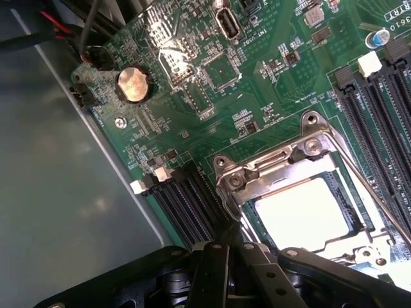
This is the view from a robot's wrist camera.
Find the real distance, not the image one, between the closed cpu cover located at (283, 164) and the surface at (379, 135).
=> 4.8 centimetres
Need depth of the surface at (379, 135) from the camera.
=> 12.3 centimetres
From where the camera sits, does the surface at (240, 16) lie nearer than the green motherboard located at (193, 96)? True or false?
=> true
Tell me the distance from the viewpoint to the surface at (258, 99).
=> 13.6 centimetres
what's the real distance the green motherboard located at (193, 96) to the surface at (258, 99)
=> 3.7 centimetres
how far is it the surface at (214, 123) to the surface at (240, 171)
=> 3.2 centimetres
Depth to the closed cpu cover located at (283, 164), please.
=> 13.8 centimetres
